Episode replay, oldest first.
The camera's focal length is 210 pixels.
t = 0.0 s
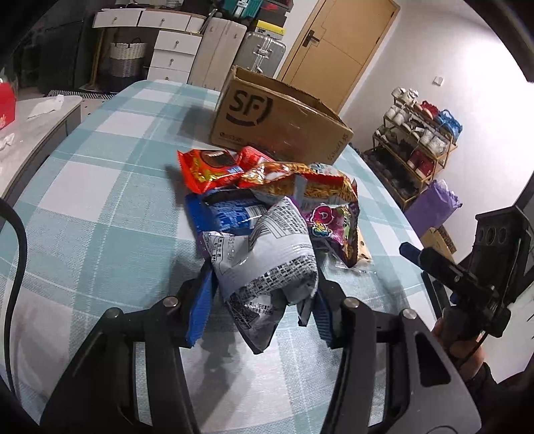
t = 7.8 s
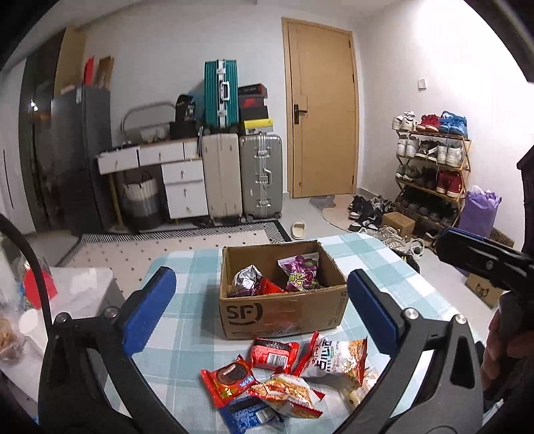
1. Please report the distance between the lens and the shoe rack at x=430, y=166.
158.3 centimetres or so.
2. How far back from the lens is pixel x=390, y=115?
Somewhere near 224.3 centimetres.
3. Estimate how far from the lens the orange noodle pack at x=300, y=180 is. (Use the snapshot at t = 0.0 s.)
Estimated at 19.8 centimetres.
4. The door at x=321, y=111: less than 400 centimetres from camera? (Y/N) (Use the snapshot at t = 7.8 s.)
Y.
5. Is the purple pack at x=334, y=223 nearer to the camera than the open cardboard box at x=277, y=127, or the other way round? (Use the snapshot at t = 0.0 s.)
Closer: the purple pack
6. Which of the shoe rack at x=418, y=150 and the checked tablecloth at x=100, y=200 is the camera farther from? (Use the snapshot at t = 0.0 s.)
The shoe rack, by depth.
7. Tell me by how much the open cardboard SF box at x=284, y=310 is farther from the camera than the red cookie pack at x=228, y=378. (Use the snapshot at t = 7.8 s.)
The open cardboard SF box at x=284, y=310 is 9.0 centimetres farther back.
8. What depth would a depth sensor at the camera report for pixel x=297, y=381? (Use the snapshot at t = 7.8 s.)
Somewhere near 22.7 centimetres.
